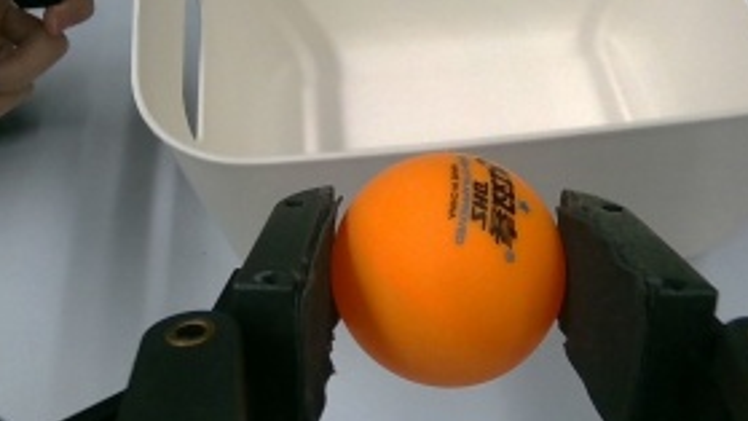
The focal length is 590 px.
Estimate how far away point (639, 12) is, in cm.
33.8
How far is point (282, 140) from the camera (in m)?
0.329
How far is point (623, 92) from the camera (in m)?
0.348
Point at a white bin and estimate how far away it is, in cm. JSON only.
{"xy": [545, 17], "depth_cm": 35.9}
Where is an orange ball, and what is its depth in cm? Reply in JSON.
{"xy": [446, 269], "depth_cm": 7.2}
